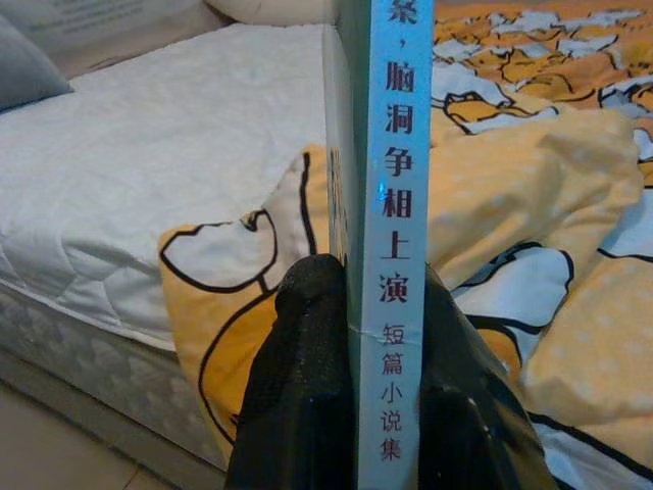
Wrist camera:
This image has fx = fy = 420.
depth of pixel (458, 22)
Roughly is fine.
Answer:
1.07 meters
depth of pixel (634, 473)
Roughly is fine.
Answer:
0.24 meters
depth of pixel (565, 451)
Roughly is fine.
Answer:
0.26 meters
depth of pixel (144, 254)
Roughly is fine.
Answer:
0.45 meters
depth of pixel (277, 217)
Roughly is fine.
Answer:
0.38 meters
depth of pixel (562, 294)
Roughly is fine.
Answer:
0.31 meters
